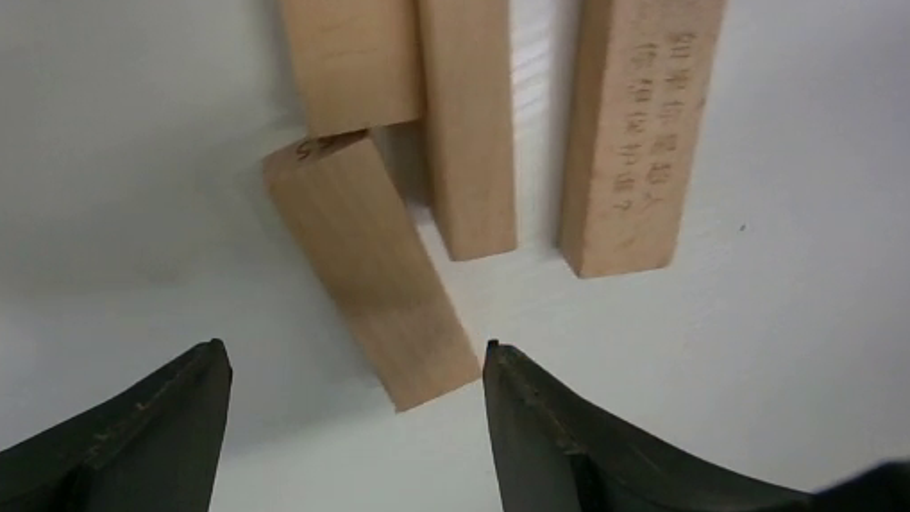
the printed block at pixel <648, 101> sideways distance from gripper: 2.5 in to the right
tool tip to the tilted block at pixel <367, 271>: 0.8 in
